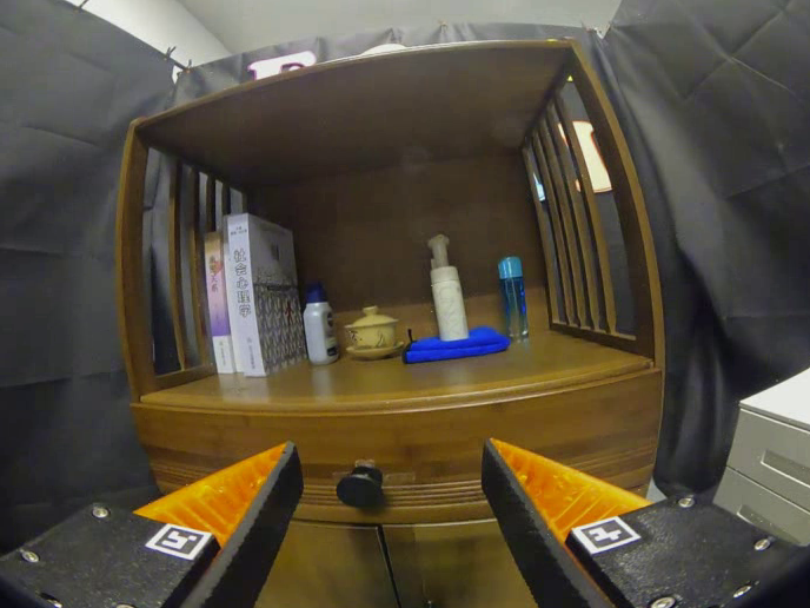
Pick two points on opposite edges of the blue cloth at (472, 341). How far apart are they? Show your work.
Physical size: about 13.1 cm
Edges: (408, 349), (507, 337)
Apparent size = sqrt((507 - 408)^2 + (349 - 337)^2) = 100 px
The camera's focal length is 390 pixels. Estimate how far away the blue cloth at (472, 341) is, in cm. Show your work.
Depth = focal length * physical size / apparent size = 390 * 13.1 / 100 = 51.1 cm
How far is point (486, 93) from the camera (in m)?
0.411
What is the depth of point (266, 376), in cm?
47.8
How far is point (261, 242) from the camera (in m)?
0.527
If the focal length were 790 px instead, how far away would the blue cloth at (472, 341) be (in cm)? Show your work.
Depth = focal length * physical size / apparent size = 790 * 13.1 / 100 = 103.5 cm
